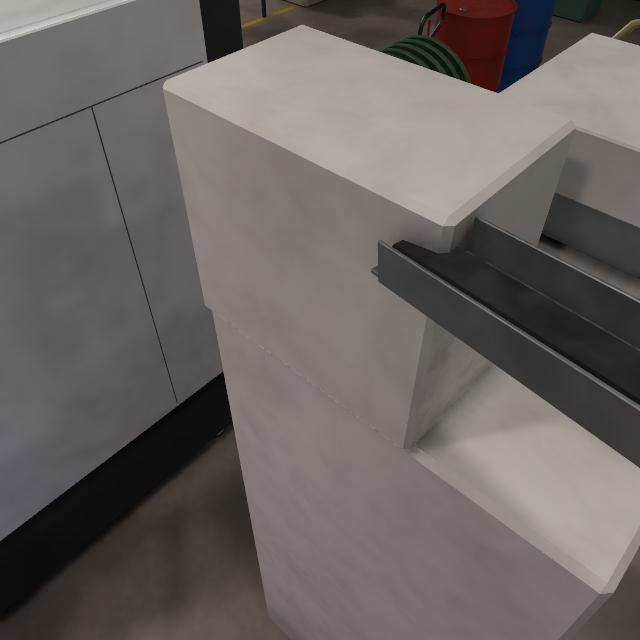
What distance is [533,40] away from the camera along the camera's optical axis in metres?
4.90

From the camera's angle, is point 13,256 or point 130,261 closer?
point 13,256

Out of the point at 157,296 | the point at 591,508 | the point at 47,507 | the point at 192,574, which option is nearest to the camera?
the point at 591,508

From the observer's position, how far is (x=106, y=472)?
2267 millimetres

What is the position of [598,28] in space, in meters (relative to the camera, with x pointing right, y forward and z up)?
(2.971, 6.428, 3.109)

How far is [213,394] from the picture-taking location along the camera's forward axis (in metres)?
2.56

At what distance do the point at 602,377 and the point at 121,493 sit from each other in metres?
2.29

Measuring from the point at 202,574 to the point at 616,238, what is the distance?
2.06 metres

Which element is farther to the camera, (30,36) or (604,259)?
(30,36)

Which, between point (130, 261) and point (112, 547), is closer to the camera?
point (130, 261)

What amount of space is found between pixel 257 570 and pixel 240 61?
2.14 metres

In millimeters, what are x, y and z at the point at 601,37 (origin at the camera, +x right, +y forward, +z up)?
(584, 1250, 586)

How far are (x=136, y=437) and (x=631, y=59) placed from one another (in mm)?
1972

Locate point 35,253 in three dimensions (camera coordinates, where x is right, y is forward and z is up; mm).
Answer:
(-731, 1548, 171)

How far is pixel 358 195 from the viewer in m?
0.63

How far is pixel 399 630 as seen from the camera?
1321mm

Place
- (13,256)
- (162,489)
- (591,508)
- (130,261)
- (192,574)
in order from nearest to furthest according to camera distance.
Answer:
(591,508) → (13,256) → (130,261) → (192,574) → (162,489)

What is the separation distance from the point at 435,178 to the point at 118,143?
3.916 feet

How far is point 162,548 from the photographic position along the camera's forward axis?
8.262 ft

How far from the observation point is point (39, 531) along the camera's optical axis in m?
2.15

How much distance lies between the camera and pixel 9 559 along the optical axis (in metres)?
2.10

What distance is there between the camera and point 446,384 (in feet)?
2.73

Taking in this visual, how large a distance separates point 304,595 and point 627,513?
1151 millimetres
